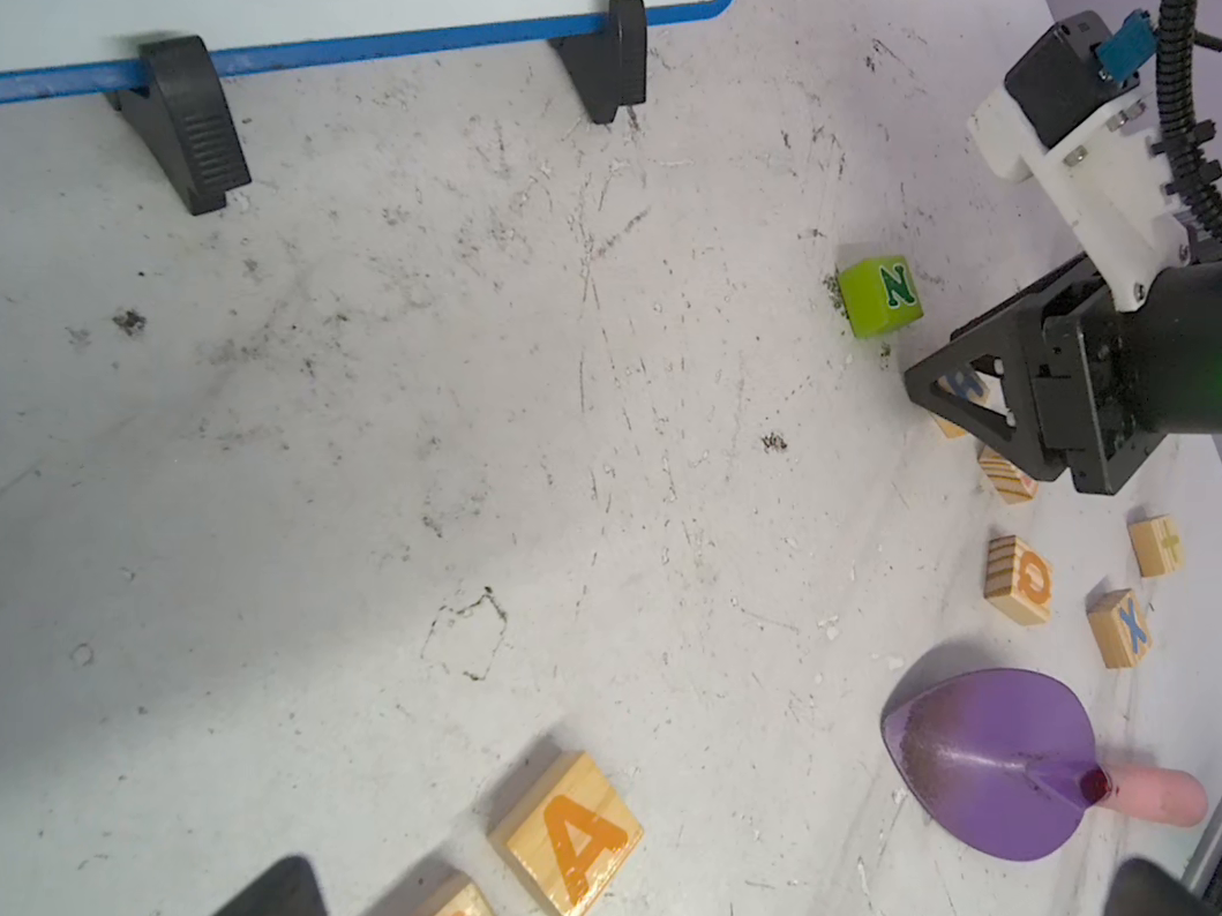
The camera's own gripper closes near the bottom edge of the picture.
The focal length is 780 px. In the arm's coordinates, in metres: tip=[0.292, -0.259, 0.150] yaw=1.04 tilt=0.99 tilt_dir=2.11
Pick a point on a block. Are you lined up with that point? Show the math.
Block: pixel (570, 831)
Spot straight below the gripper: (413, 838)
Error right in the image ~ 0.037 m
Error up in the image ~ 0.001 m
Image right, in the arm's axes = (cos(yaw), sin(yaw)) = (cos(1.04), sin(1.04)) = (0.506, 0.862)
Image up, in the arm's axes = (-sin(yaw), cos(yaw)) = (-0.862, 0.506)
Move = error right * image right + error up * image up = 0.037 * (0.506, 0.862) + 0.001 * (-0.862, 0.506) = (0.018, 0.032) m
Target = tip + move = (0.292, -0.259) + (0.018, 0.032) = (0.310, -0.227) m
Distance to move = sqrt(0.018**2 + 0.032**2) = 0.037 m
Lined up (within 0.02 m)? 0.037 >= 0.02, so no
